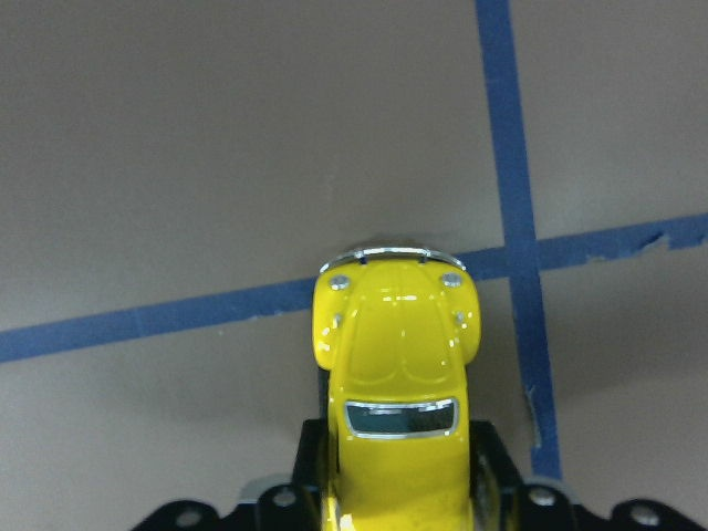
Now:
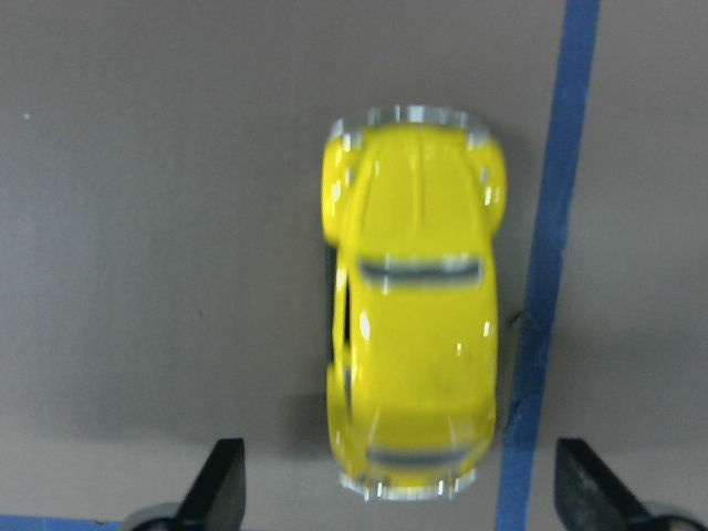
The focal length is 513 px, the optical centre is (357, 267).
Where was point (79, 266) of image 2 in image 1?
out of view
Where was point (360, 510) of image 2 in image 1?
out of view
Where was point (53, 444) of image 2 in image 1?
out of view
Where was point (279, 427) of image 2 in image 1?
out of view
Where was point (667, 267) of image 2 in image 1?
out of view
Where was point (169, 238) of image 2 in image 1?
out of view
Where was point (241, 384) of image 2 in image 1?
out of view
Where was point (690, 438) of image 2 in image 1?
out of view
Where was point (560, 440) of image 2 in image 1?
on the gripper
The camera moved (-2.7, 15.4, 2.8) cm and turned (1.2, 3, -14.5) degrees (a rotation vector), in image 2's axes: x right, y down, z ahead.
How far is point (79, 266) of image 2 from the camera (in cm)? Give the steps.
Same point in image 1: out of view, so can't triangulate
Depth ≈ 14.9 cm
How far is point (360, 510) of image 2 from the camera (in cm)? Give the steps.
Same point in image 1: out of view, so can't triangulate
Depth ≈ 16.5 cm
